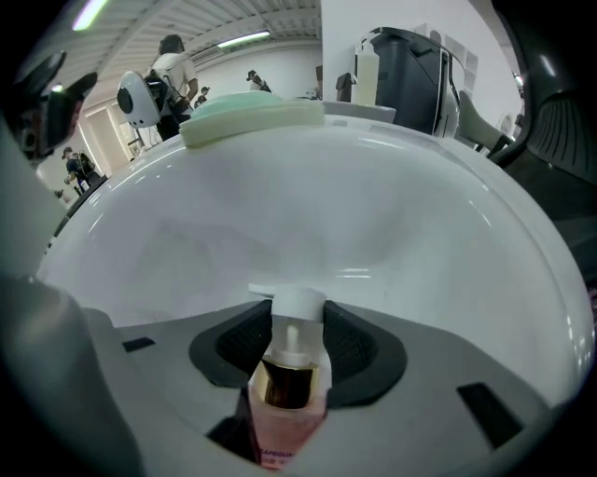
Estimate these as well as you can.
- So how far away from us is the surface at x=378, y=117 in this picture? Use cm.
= 34.0
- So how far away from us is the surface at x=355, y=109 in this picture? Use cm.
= 33.5
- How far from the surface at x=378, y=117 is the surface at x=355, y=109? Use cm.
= 7.9
